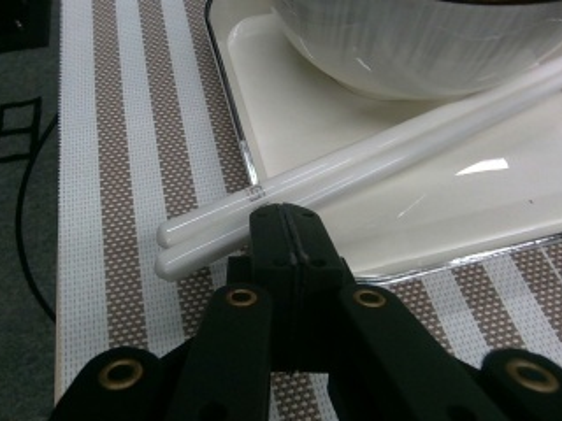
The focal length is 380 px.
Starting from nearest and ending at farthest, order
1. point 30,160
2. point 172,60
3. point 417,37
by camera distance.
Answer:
point 417,37 → point 172,60 → point 30,160

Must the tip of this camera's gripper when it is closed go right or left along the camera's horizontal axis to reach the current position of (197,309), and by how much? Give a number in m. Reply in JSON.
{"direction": "left", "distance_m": 0.026}

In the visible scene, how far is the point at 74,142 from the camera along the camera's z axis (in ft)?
0.472

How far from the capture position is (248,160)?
0.113 metres

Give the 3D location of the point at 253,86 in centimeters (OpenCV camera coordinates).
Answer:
(-1.2, -5.3, 16.3)

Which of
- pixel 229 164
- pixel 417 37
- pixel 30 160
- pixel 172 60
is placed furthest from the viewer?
pixel 30 160

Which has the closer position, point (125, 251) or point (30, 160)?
point (125, 251)

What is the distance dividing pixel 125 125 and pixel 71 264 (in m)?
0.060

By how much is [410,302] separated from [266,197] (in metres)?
0.059

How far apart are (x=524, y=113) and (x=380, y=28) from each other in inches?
3.80

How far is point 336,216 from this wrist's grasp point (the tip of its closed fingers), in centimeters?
3.2

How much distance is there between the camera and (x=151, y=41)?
0.174m

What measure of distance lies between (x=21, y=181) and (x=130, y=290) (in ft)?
3.168

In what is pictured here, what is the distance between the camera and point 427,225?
14.0cm

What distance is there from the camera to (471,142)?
158 millimetres

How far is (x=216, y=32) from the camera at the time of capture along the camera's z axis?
0.534 feet

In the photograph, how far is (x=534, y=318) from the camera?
0.423 feet

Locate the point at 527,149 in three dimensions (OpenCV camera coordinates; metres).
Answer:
(0.097, -0.024, 0.158)

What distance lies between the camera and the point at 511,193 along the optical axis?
148 millimetres

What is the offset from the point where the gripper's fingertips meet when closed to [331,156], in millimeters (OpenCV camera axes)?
(19, -27, 29)

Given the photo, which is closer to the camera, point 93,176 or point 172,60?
point 93,176

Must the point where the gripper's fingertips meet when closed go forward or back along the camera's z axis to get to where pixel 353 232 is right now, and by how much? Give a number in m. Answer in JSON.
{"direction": "forward", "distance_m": 0.022}

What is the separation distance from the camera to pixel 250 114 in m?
0.155

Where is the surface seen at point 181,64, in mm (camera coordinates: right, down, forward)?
(-45, -66, 168)

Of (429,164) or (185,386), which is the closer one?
(185,386)

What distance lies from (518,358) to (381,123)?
11.4 centimetres

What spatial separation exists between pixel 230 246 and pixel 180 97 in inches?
3.41
